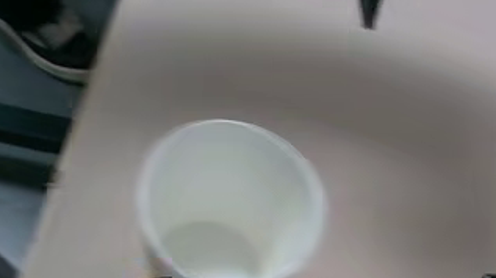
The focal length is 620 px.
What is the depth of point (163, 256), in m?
0.228
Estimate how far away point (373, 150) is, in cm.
36.7
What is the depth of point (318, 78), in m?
0.379
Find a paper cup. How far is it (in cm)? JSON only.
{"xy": [229, 197], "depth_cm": 29.4}
